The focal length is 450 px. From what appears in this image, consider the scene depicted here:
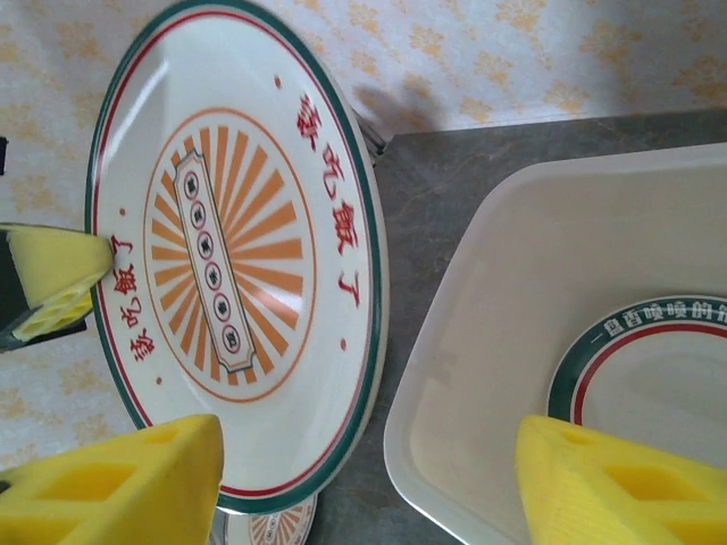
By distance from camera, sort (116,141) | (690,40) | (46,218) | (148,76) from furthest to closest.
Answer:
(46,218) → (690,40) → (116,141) → (148,76)

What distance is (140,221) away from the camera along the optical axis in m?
0.204

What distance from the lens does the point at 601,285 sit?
361 millimetres

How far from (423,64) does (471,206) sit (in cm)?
20.8

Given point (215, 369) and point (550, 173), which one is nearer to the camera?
point (215, 369)

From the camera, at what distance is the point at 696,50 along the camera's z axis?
1.282ft

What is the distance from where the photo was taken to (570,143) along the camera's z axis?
0.531 metres

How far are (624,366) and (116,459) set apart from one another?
1.216 feet

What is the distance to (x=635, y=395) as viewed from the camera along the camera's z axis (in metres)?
0.333

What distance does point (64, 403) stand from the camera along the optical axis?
674 mm

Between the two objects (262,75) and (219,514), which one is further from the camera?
(219,514)

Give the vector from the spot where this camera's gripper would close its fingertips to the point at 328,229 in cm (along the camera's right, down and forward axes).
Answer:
(-1.2, -4.7, 3.7)

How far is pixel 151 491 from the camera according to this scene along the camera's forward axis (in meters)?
0.065

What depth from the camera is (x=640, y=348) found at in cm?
34.5

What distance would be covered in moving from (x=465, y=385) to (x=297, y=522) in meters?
0.337

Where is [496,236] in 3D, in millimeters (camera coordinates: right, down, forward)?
(92, -23, 318)

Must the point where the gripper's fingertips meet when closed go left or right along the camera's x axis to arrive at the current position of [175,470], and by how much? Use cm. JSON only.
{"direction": "left", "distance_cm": 3.2}

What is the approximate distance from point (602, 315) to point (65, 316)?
38.7cm

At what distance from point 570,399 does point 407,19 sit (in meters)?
0.471

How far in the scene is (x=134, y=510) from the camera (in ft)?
0.198

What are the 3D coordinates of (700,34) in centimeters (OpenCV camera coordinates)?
(28.5, -20.1, 37.8)

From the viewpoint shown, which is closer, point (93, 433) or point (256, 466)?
point (256, 466)

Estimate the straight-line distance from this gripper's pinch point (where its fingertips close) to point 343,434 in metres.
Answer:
0.033

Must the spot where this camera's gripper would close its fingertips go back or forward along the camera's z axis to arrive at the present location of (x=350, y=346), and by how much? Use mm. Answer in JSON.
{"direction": "forward", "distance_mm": 31}

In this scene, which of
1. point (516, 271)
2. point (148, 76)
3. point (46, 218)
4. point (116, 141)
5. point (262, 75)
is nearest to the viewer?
point (262, 75)

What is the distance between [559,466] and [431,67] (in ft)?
2.026

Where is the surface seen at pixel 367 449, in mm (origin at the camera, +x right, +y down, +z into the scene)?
(-1, 209, 512)
